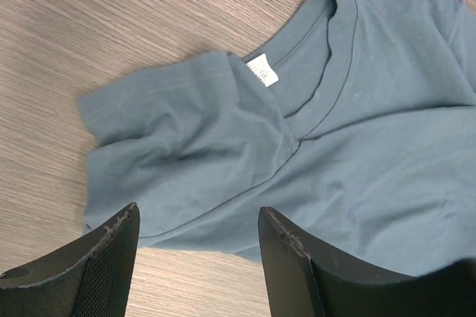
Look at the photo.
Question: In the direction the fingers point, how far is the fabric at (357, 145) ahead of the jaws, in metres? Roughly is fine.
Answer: 0.16 m

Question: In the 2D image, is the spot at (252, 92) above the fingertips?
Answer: yes

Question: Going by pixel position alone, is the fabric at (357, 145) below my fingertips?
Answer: no

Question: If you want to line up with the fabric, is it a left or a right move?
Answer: right

